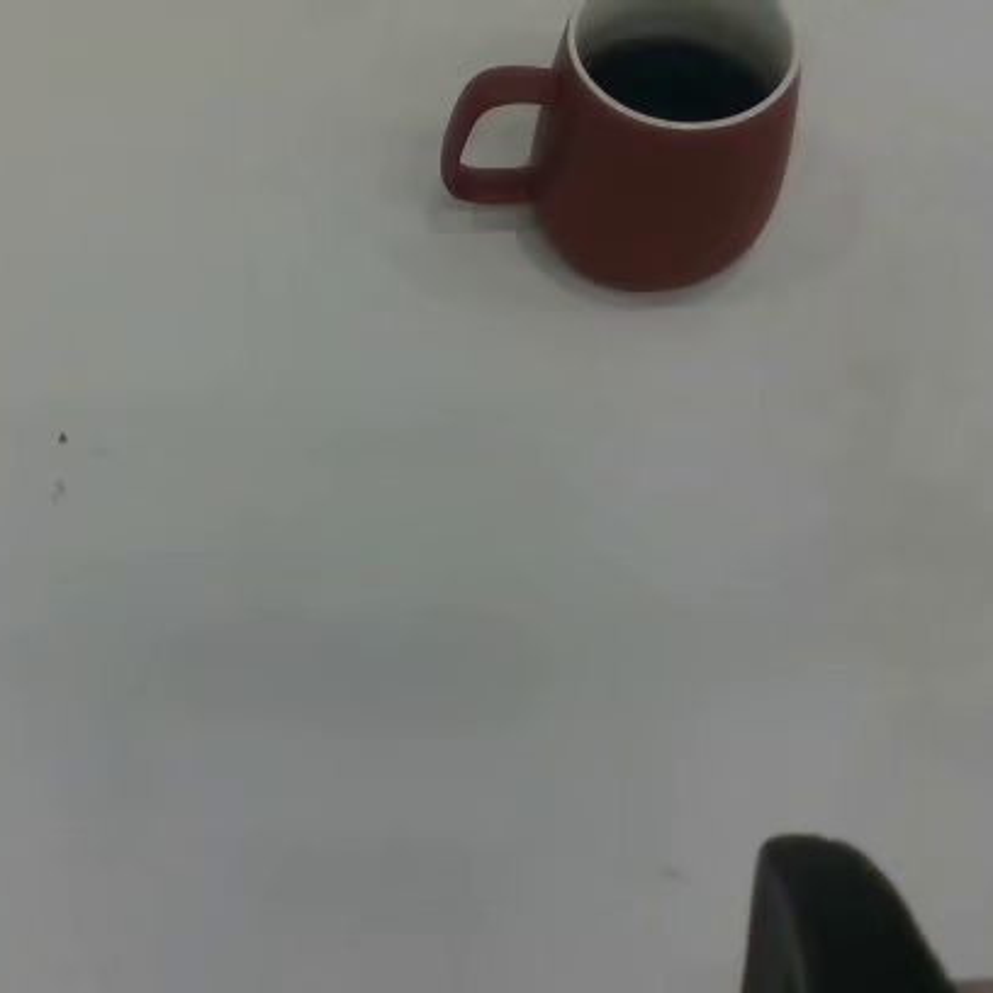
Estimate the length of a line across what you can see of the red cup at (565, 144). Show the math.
True size: about 12.8 cm
Edge pixels: (444, 144), (789, 144)
Size in the image = 789 - 444 = 345 px
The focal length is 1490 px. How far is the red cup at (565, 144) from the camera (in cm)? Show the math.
Distance = focal length * true size / size in the image = 1490 * 12.8 / 345 = 55.3 cm
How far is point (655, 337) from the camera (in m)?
0.574
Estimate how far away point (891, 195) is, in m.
0.602
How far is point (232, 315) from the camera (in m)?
0.582
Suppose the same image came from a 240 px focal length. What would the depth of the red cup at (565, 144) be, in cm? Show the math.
Distance = focal length * true size / size in the image = 240 * 12.8 / 345 = 8.9 cm
